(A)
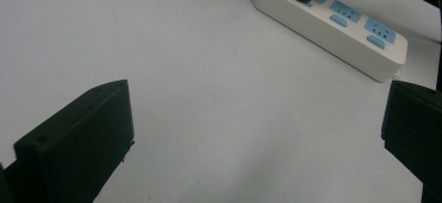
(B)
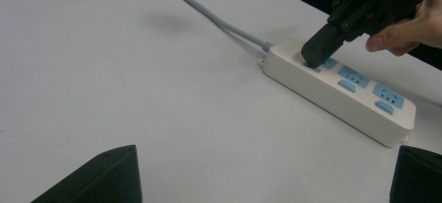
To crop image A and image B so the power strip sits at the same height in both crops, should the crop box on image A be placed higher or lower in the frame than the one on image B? Higher
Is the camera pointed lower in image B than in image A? No
